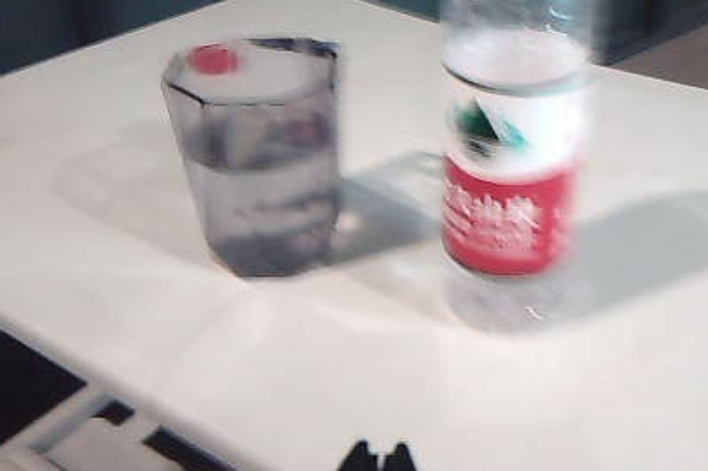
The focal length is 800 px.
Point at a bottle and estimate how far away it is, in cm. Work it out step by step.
Location: (518, 14)
Edges: (444, 32), (599, 32)
Size in the image = 599 − 444 = 155 px
Real size ≈ 6.1 cm
Distance from the camera = focal length × real size / size in the image = 800 × 6.1 / 155 = 31.5 cm
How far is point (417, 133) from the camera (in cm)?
54.3
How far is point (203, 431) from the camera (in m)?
0.321
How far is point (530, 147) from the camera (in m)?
0.316
